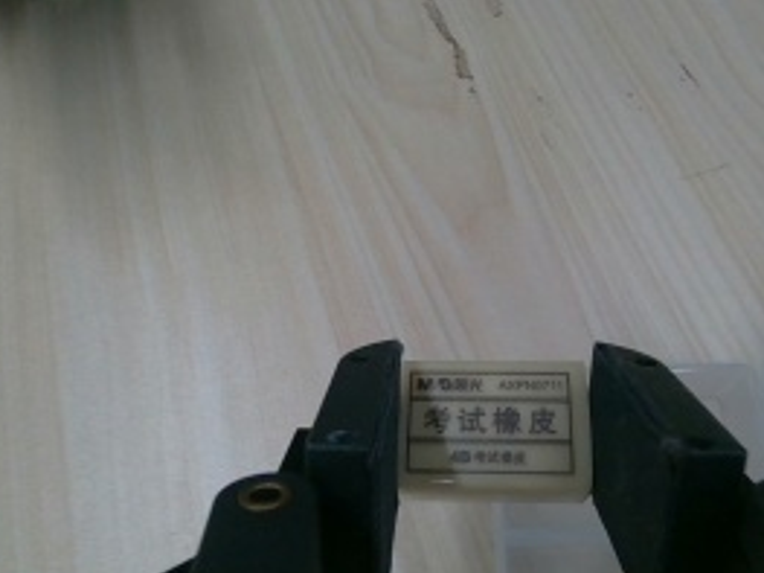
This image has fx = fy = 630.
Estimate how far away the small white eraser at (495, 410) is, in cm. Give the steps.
True size ≈ 1.9 cm
Opposite edges: (495, 362), (495, 498)
Size in the image = 498 − 362 = 136 px
Depth = focal length × true size ÷ size in the image = 630 × 1.9 ÷ 136 = 8.8 cm
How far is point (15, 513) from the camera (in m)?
0.17
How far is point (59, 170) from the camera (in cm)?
22.2
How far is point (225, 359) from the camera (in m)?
0.19
